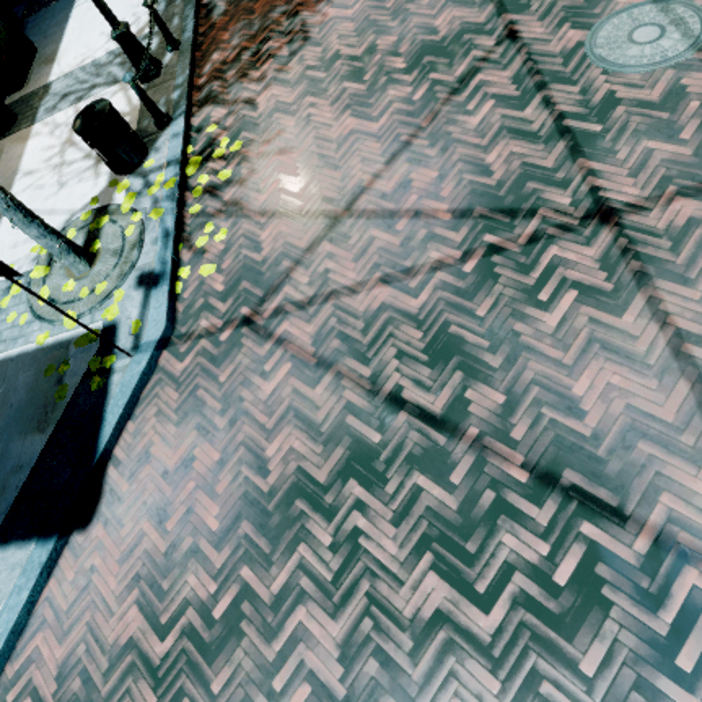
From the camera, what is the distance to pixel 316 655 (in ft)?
12.6

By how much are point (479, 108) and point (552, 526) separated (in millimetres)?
4164

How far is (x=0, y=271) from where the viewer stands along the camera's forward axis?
12.9 feet

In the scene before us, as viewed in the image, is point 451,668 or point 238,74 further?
point 238,74

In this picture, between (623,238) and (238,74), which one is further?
(238,74)

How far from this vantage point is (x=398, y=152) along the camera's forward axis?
18.5 ft

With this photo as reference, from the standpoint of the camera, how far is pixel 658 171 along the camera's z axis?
457 centimetres

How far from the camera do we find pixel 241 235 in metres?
5.88

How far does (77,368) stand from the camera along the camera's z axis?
5.61m

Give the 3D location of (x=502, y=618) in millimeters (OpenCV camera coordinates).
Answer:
(941, 1685, 3600)

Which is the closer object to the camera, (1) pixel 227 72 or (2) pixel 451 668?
(2) pixel 451 668

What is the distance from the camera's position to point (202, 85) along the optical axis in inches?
299

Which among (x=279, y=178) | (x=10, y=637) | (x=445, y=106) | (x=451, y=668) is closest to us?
(x=451, y=668)

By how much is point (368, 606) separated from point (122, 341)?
12.1ft

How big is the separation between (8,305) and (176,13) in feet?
19.9

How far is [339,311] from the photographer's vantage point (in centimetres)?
499

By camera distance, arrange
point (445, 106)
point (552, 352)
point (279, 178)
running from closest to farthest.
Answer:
point (552, 352), point (445, 106), point (279, 178)

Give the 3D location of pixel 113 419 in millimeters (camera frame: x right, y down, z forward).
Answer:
(-2415, 681, 5114)

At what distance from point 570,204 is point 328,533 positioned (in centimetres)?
346

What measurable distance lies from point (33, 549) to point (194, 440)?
1801 millimetres

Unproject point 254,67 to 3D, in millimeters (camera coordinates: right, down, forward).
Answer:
(-1438, -4226, 7328)

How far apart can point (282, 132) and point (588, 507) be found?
5.30 m

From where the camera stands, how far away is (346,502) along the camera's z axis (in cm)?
421
